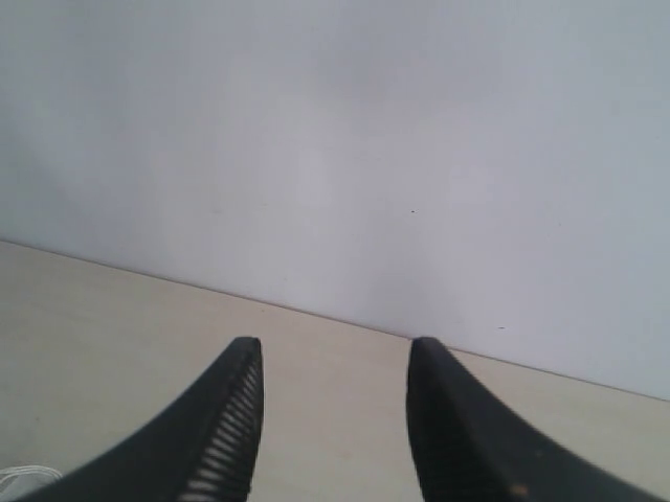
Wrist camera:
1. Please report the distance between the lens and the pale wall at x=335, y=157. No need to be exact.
Roughly 51 centimeters from the viewpoint.
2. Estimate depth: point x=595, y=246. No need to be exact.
About 45 centimeters.
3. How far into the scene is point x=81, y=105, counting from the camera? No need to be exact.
Its depth is about 61 centimeters.
